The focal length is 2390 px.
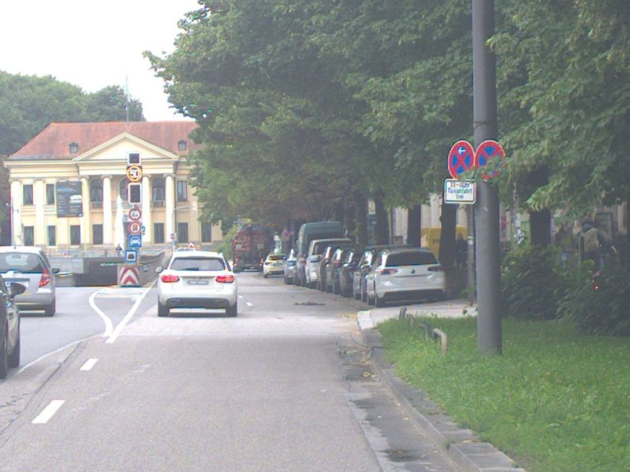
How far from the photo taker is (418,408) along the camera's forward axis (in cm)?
2264

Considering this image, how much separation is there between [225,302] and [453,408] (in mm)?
31518

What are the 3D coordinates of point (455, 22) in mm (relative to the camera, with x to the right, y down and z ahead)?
(1706, -2574, 29125)

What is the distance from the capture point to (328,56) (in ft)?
106

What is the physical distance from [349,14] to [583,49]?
40.2 ft

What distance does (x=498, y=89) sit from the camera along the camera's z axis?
91.5 ft

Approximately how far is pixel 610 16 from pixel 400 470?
11.3 feet

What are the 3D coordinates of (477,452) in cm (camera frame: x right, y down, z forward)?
(112, 148, 1647)

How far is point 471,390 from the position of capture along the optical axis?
795 inches

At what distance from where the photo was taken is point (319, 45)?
3237 centimetres

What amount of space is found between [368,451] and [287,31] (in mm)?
15972

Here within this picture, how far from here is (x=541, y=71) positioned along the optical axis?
78.6 ft

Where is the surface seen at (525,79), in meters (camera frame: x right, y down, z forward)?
(2.10, -1.55, 24.05)

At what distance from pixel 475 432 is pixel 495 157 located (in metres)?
6.78

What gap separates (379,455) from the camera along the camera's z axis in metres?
17.6

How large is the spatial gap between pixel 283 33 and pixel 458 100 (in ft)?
16.4

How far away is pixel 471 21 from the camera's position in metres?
28.8

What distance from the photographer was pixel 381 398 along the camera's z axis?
24312mm
